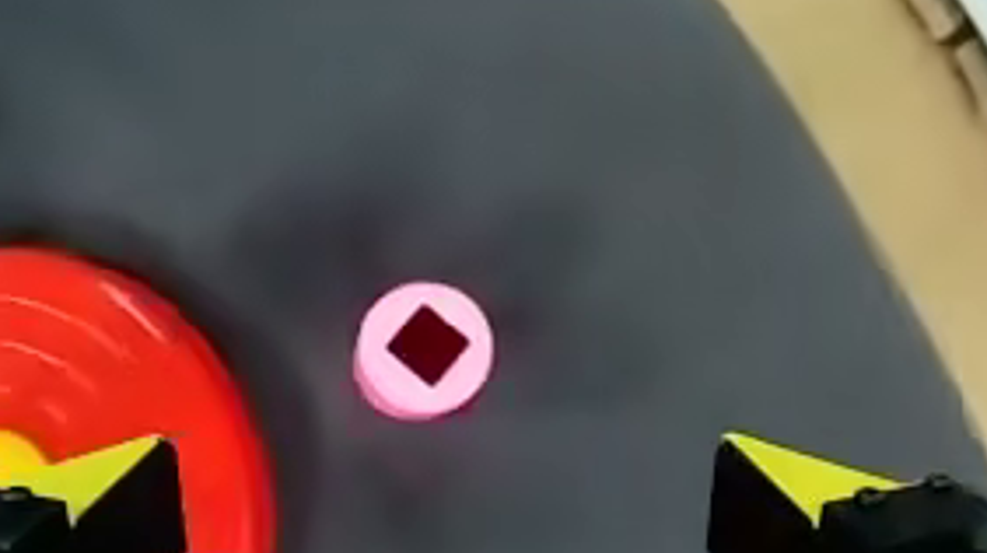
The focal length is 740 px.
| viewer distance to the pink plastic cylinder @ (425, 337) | 8 in |
